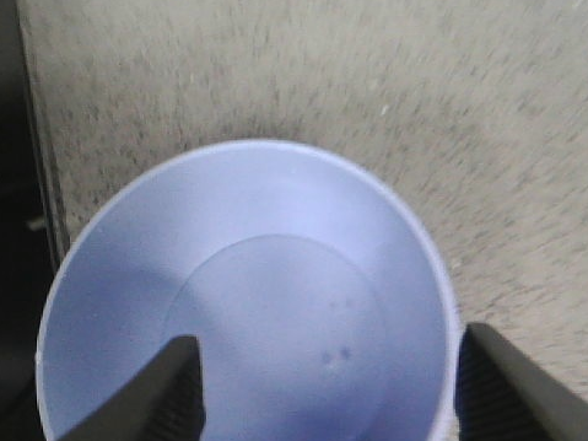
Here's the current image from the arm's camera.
**What is the distance between the camera and the bowl at 253,270?
(A) 28 centimetres (B) 50 centimetres**
(A)

**What's the range from the camera to the spot at pixel 254,119?
(A) 59 centimetres (B) 32 centimetres (C) 9 centimetres (D) 17 centimetres**
(B)

**What distance is the spot at pixel 3,275 from the camera at?
(A) 22 centimetres (B) 44 centimetres (C) 16 centimetres (D) 31 centimetres**
(D)

**depth of the spot at pixel 144,87
(A) 53 centimetres (B) 21 centimetres (C) 34 centimetres**
(C)

**farther from camera: the spot at pixel 107,383 or the spot at pixel 453,43?
(A) the spot at pixel 453,43 (B) the spot at pixel 107,383**
(A)

**What distance is the spot at pixel 247,230 from the camera at?
(A) 28 centimetres (B) 18 centimetres (C) 45 centimetres (D) 72 centimetres**
(A)

